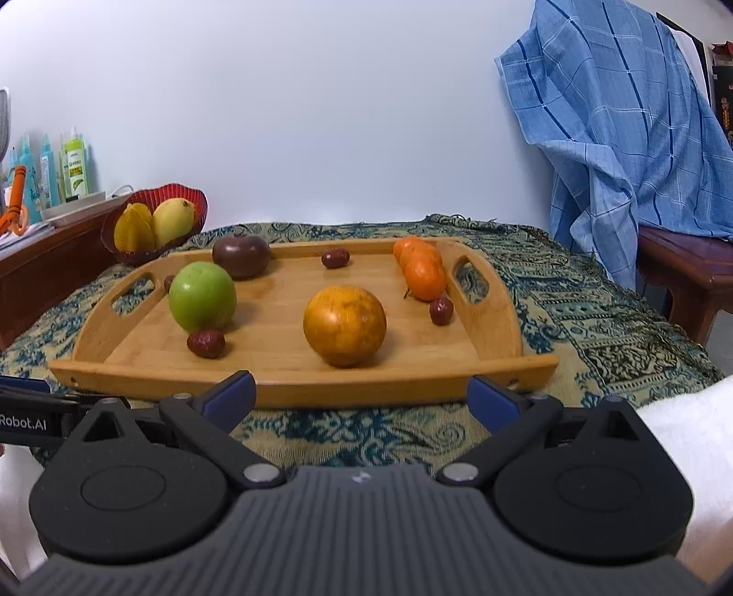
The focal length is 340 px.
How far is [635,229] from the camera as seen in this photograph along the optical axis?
0.461 metres

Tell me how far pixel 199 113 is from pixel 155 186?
0.220 meters

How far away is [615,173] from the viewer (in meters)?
0.443

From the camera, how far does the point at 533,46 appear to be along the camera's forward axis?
54.0 cm

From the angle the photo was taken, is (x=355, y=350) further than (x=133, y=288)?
No

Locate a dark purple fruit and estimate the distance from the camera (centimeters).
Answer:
(241, 256), 34.8 centimeters

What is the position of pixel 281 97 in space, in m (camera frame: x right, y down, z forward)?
(-0.182, -0.426, 0.646)

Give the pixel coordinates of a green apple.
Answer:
(203, 296)

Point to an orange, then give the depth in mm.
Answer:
(345, 318), 202 mm

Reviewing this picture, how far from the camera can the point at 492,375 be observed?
0.189m

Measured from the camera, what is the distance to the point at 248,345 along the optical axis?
25.0 centimetres

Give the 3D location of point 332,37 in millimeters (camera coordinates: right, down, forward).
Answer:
(-70, -552, 589)

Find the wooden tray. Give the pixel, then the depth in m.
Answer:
(293, 389), 0.187 m

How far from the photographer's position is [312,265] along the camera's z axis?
39.2 cm

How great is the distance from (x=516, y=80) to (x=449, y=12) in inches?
8.58

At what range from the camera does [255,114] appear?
0.660 metres

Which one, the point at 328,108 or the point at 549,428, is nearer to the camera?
the point at 549,428

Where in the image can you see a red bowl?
(138,201)

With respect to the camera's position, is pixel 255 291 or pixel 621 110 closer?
pixel 255 291

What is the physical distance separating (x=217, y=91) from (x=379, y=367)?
741mm

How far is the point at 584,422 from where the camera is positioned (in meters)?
0.072

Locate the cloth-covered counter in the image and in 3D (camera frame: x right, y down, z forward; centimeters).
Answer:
[596, 311], at (23.8, 1.9, 29.3)

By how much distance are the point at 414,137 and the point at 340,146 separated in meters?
0.163
